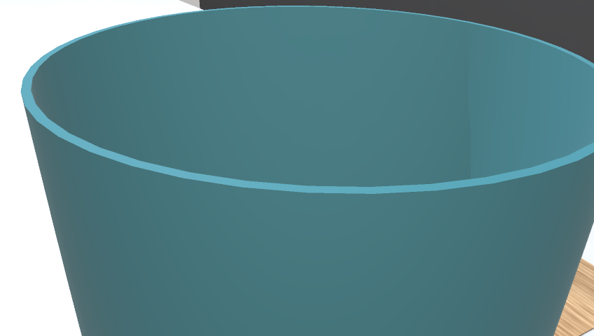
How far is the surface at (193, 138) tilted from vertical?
0 deg.

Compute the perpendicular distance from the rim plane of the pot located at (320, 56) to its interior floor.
194 millimetres.

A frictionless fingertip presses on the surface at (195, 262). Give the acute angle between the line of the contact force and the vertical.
90 deg.

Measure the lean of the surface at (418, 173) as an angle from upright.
1 deg.

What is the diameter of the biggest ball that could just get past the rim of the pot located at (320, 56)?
242 millimetres.

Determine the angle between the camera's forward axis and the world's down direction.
62 deg.

